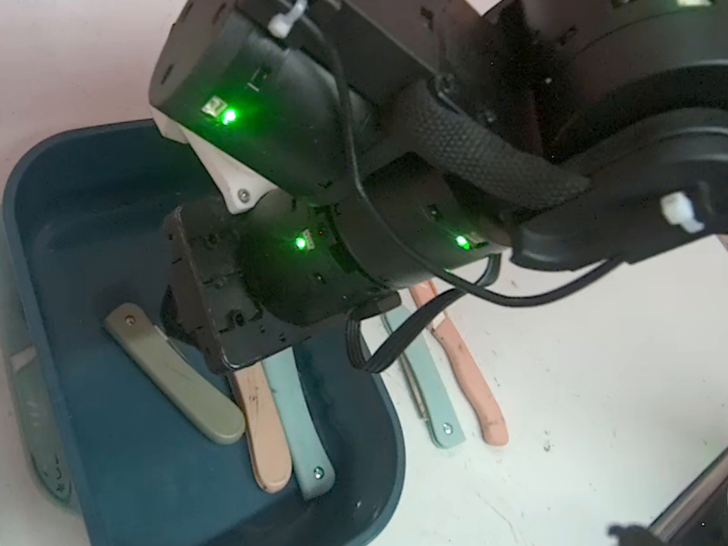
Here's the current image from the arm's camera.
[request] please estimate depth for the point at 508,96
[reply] about 171 millimeters
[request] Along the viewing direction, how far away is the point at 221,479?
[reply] about 342 millimeters
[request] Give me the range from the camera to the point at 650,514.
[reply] about 486 millimeters
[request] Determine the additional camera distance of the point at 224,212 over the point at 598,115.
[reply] about 96 millimeters
